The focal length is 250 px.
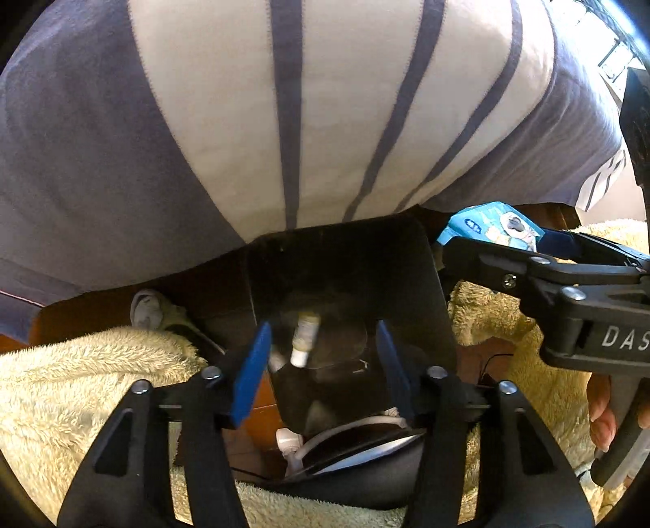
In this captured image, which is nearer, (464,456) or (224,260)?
(464,456)

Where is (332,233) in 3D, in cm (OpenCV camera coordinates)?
(0.6, -3.0, 25.7)

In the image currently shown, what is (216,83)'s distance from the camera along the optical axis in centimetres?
6.3

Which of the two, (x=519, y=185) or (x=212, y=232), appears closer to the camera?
(x=212, y=232)

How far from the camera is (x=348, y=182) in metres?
0.158

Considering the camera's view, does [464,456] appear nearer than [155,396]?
Yes

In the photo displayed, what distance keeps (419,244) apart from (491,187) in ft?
0.350

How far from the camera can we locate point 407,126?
0.365ft

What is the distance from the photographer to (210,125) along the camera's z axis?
3.13 inches

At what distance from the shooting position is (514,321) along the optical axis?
25.0 centimetres

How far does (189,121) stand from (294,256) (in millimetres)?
183

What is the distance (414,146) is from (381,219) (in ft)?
0.471

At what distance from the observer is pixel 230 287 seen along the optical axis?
1.377 feet

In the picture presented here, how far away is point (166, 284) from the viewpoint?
406 mm

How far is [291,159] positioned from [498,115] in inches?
5.02

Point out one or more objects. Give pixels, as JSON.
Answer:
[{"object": "white cap", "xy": [298, 357]}, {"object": "black trash bin", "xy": [357, 260]}]

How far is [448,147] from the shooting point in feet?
0.446

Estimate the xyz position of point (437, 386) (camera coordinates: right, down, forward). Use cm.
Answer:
(3.7, 4.0, 6.9)
